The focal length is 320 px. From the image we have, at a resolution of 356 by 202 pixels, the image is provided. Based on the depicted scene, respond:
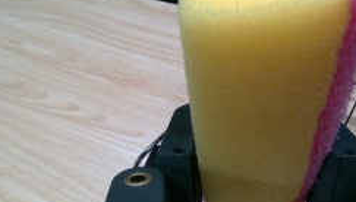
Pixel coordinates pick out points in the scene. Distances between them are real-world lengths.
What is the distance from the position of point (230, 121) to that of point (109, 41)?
40.6 centimetres

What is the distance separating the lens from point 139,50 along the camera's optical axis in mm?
422

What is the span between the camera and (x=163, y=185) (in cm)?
7.2

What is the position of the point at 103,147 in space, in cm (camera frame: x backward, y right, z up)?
(-31.0, -6.9, -4.4)

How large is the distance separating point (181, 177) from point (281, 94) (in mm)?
34

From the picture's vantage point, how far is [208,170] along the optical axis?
72 millimetres

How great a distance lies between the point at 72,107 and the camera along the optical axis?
0.358 m

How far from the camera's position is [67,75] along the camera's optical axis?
40.2 cm

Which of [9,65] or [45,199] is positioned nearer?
[45,199]

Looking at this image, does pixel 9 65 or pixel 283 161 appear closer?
pixel 283 161

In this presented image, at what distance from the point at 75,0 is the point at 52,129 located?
0.957 feet

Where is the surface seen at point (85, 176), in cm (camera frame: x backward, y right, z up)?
(-28.7, -7.9, -6.6)

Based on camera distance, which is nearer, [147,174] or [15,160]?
[147,174]

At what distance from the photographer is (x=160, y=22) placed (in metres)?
0.468

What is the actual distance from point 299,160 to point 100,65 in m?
0.366

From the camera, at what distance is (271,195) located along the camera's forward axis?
0.075 meters

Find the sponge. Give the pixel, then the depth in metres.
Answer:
(267, 89), 0.056 metres

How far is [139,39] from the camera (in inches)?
17.47
